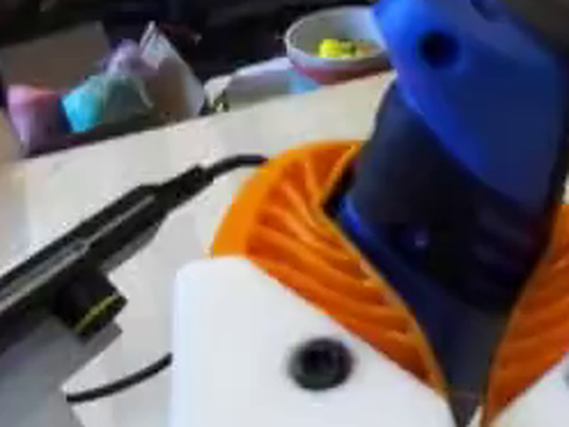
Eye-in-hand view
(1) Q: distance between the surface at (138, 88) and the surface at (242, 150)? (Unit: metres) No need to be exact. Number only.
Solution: 0.26
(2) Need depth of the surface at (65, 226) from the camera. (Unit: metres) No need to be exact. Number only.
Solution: 0.83
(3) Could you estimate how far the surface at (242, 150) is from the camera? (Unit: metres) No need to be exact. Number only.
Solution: 0.89
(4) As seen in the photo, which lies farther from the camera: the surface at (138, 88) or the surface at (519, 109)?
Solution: surface at (138, 88)
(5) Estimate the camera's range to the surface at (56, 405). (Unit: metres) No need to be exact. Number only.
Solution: 0.30
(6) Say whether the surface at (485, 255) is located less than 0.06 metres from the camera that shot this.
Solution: no
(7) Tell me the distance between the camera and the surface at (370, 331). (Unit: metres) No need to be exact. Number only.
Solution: 0.13
